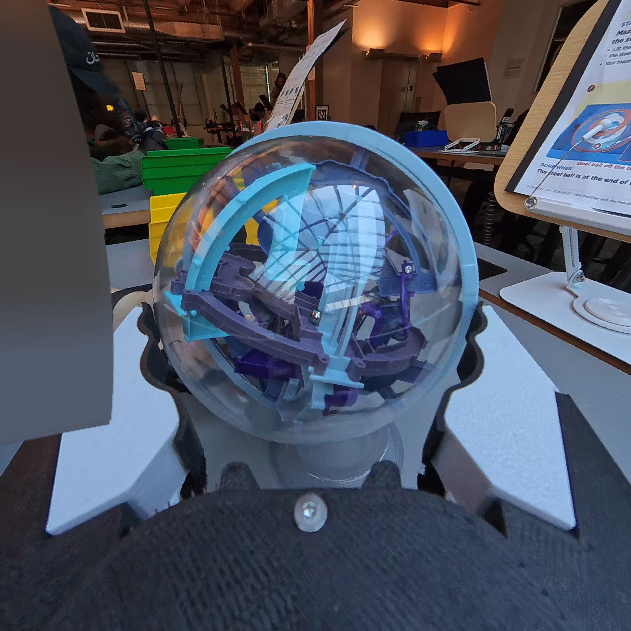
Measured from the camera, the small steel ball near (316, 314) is 0.116 meters away.
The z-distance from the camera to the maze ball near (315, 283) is 0.117 meters.
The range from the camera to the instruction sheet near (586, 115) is 0.315 meters.
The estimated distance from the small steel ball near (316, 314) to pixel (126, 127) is 1.231 meters.
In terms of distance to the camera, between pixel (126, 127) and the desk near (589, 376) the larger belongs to pixel (126, 127).
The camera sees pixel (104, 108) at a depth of 0.916 meters.
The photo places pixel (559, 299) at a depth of 0.419 meters.
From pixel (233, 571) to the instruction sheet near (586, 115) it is 0.485 meters.
